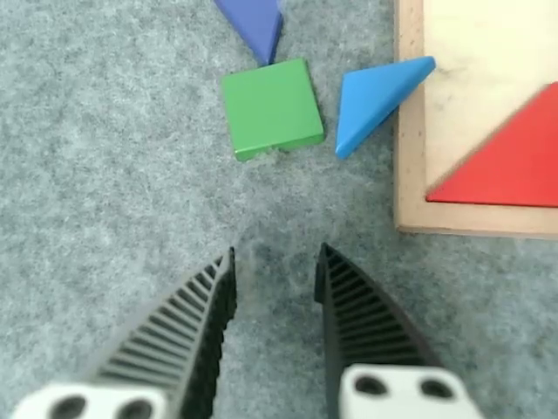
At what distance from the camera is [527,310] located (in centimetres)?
14.0

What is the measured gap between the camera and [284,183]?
0.516ft

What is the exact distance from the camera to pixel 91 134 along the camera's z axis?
17.0 cm

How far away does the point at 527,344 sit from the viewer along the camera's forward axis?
138mm

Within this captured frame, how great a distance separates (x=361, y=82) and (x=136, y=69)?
0.10m

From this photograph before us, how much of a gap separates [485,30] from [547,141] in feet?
0.18

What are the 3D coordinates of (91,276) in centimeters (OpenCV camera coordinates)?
(-7.4, 2.6, 15.7)

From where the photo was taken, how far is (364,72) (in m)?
0.15

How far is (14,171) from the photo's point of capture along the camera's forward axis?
6.67 inches

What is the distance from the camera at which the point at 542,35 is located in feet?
0.52

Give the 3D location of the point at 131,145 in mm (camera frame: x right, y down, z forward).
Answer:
(-62, -27, 167)

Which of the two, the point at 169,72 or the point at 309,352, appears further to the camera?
the point at 169,72

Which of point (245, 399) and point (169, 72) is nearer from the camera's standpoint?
point (245, 399)

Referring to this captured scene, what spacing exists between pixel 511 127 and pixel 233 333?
0.13m

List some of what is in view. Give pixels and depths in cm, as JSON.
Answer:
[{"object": "dark blue triangle", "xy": [253, 23], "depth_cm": 16.5}, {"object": "green square", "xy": [269, 106], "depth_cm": 15.4}, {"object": "light blue triangle", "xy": [375, 100], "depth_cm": 14.7}]

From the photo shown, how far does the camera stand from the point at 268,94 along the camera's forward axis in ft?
0.51

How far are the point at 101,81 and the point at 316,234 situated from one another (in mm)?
116

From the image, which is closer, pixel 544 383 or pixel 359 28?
pixel 544 383
